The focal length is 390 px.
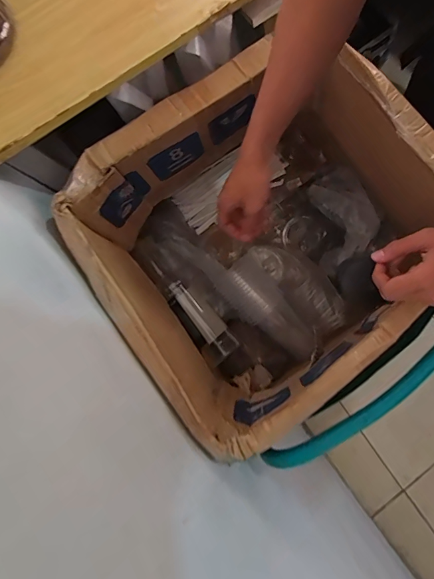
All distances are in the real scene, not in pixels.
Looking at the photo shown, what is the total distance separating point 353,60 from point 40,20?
410mm

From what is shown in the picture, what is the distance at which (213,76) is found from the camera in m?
0.502

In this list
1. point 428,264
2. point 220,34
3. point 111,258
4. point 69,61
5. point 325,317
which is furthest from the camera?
point 325,317

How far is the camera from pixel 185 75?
0.568 meters

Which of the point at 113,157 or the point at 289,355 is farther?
the point at 289,355

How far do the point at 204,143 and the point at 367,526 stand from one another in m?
1.205

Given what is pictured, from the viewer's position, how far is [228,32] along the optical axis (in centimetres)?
50.0

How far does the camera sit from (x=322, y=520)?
1289 millimetres

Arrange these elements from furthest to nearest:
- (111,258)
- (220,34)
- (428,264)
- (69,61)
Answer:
1. (111,258)
2. (220,34)
3. (69,61)
4. (428,264)

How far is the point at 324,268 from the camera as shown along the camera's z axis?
2.705 feet

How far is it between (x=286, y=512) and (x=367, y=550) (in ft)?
0.822

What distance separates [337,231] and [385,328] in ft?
1.342

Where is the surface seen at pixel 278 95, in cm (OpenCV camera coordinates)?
(6.9, -22.3, 40.6)

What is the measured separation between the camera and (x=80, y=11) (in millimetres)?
458

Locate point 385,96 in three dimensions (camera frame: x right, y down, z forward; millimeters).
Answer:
(231, -268, 473)

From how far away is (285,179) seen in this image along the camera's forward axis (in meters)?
0.865

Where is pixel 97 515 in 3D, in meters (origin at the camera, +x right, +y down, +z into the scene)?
(-0.096, 0.184, 0.391)

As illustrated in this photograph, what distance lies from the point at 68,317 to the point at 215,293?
38.8cm

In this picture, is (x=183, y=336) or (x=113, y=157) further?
(x=183, y=336)

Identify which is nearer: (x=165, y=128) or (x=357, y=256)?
(x=165, y=128)

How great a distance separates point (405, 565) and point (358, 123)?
3.993 feet

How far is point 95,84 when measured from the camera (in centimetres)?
44.6

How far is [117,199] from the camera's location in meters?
0.587
